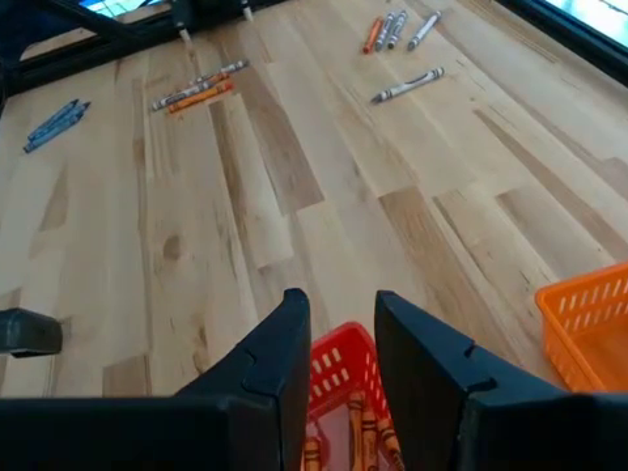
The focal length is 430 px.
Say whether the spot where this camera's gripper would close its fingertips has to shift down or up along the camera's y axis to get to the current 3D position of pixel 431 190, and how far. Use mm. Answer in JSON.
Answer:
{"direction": "up", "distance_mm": 59}

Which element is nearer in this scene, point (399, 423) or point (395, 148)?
point (399, 423)

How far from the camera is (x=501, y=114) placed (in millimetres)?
428

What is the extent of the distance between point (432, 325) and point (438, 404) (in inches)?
0.77

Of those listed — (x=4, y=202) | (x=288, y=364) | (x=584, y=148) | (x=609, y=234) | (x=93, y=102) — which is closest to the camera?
(x=288, y=364)

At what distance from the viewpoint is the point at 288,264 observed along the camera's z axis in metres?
0.365

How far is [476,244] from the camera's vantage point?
34.2 centimetres

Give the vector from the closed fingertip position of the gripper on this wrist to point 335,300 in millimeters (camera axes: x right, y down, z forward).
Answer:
(8, 33, 225)

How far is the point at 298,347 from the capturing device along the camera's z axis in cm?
7.4

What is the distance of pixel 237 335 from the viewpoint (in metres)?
0.332

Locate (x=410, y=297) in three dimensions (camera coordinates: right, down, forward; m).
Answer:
(0.073, 0.047, 0.324)

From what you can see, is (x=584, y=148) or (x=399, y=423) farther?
(x=584, y=148)

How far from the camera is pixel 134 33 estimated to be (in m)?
0.670

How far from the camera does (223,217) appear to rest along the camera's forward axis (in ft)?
1.357

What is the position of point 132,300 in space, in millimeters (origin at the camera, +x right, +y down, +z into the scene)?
(-161, 58, 373)

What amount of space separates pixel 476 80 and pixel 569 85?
91 millimetres

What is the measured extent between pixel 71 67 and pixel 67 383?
0.554 metres

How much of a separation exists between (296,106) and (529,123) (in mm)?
252

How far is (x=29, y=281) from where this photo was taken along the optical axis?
0.411 meters

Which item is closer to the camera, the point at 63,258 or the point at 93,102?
the point at 63,258

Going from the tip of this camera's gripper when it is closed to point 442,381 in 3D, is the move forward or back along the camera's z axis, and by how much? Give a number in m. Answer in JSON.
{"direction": "back", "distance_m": 0.044}

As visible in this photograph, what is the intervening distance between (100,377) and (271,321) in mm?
311

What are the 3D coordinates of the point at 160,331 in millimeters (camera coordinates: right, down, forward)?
(-127, 80, 347)

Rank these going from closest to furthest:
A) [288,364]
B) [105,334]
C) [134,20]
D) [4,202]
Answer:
1. [288,364]
2. [105,334]
3. [4,202]
4. [134,20]

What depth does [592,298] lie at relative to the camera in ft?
0.842

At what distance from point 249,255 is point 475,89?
0.304 meters

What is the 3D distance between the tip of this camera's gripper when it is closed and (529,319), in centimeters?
23.8
